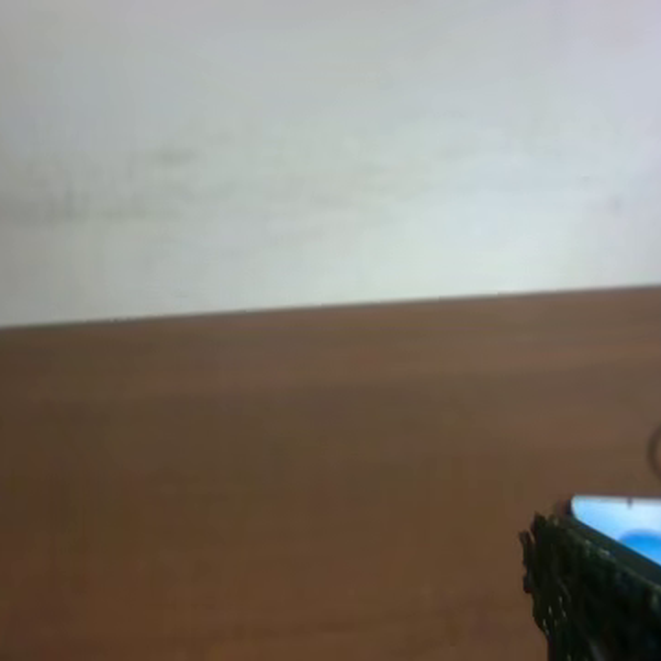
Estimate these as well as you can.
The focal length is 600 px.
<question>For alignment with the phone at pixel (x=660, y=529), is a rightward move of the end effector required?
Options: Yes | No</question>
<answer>Yes</answer>
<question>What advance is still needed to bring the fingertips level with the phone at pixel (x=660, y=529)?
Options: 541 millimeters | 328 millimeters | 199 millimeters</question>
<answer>199 millimeters</answer>
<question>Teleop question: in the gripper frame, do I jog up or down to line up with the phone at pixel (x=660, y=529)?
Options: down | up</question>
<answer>down</answer>
